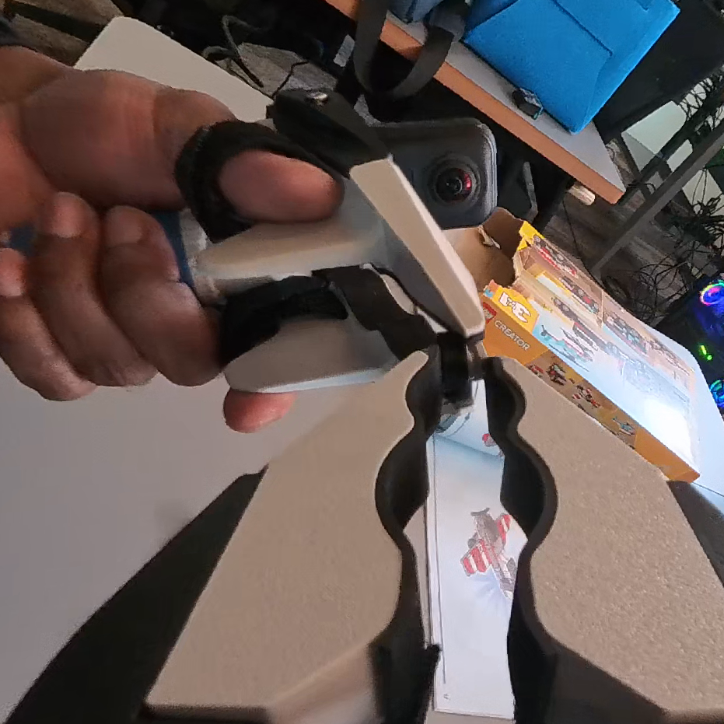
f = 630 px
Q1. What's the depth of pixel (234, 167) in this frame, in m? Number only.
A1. 0.184

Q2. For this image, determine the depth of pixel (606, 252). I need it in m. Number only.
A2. 2.843

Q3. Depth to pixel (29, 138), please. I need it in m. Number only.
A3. 0.236

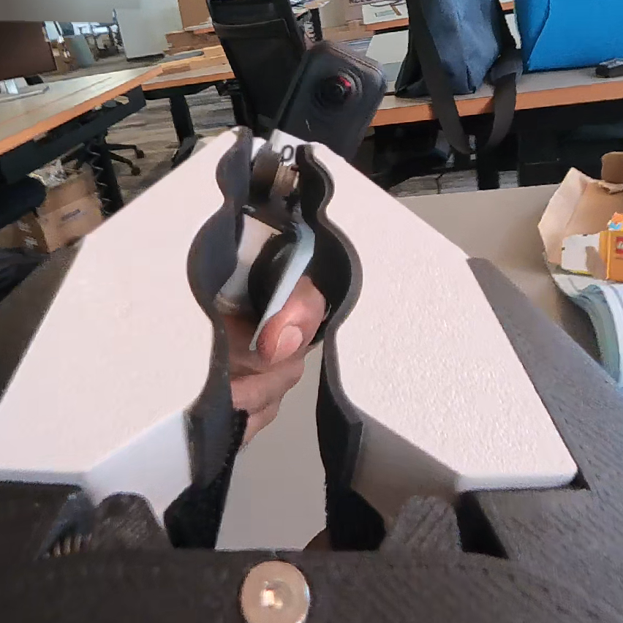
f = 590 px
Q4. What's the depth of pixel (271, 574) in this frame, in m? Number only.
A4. 0.059

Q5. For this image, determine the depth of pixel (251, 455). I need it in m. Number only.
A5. 0.390

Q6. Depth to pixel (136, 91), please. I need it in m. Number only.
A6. 2.210

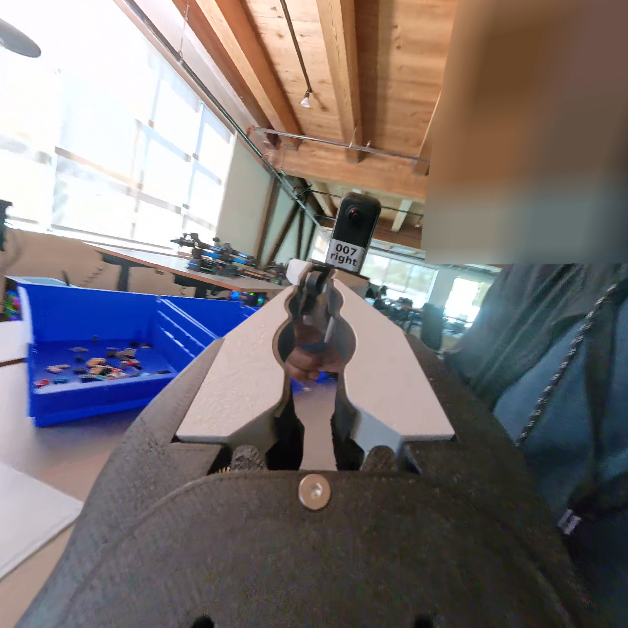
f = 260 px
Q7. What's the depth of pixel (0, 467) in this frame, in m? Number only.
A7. 0.241

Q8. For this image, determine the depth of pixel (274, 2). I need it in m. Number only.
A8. 2.614

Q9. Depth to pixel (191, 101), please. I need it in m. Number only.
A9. 3.292

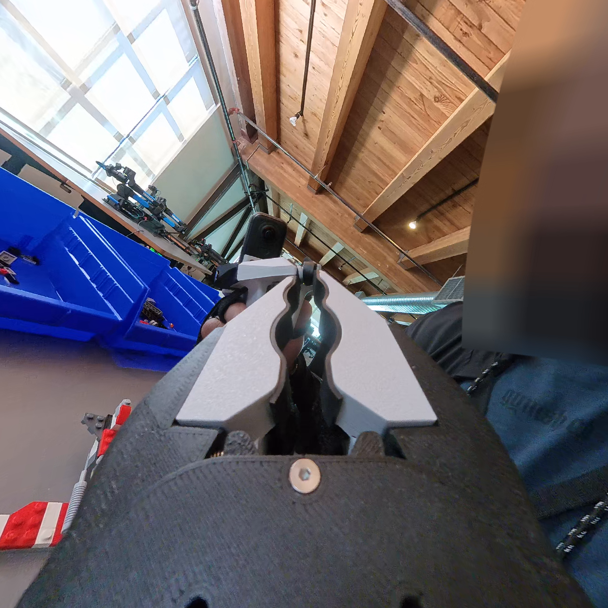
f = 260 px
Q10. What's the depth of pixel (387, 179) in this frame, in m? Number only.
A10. 3.823

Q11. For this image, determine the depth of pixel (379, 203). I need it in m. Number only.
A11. 3.993

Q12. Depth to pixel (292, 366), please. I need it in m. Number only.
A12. 0.291

